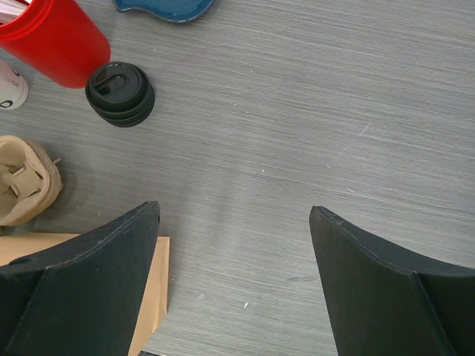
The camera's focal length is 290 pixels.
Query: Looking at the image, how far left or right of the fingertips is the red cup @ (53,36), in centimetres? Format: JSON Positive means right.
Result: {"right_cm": -21.6}
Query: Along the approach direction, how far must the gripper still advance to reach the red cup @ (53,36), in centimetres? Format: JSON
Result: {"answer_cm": 26.2}
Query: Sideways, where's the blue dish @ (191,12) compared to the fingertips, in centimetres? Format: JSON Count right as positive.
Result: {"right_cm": -6.9}
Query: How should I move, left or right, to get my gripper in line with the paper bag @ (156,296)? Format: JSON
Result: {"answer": "left"}
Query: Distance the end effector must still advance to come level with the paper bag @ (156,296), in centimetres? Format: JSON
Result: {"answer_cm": 3.5}
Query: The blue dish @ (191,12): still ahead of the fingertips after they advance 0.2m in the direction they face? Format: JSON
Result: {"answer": true}
